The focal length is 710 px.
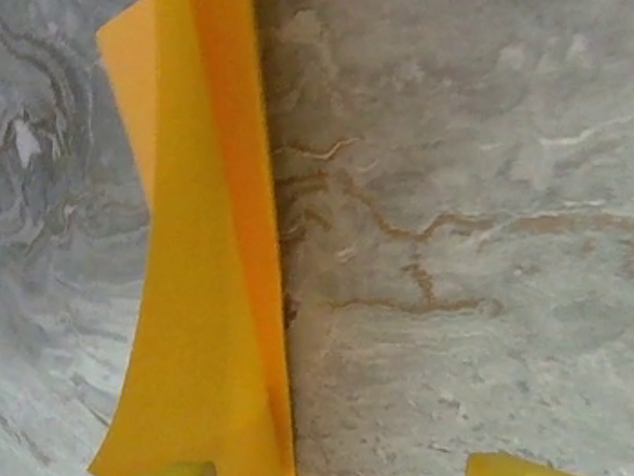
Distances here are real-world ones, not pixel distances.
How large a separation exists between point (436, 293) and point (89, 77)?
140mm

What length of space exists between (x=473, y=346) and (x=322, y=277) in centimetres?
4.2

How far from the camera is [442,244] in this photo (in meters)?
0.137

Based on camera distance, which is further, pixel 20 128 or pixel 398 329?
pixel 20 128

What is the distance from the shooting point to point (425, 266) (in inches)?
5.54

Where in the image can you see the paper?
(198, 242)

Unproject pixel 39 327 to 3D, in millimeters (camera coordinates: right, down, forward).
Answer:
(-122, 39, 315)

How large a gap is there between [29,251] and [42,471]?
0.130 metres

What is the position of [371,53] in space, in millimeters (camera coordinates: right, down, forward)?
(11, -36, 137)

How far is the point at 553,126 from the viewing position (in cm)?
11.3

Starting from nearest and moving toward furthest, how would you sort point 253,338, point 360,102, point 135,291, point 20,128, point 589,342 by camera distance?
point 589,342, point 360,102, point 253,338, point 135,291, point 20,128

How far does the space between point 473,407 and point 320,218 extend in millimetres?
52

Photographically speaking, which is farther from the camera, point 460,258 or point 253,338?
point 253,338

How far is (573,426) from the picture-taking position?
0.410 feet

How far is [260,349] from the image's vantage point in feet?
0.556

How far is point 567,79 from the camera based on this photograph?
11.0cm

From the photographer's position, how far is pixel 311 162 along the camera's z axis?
158mm

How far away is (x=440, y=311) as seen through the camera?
14.1 cm
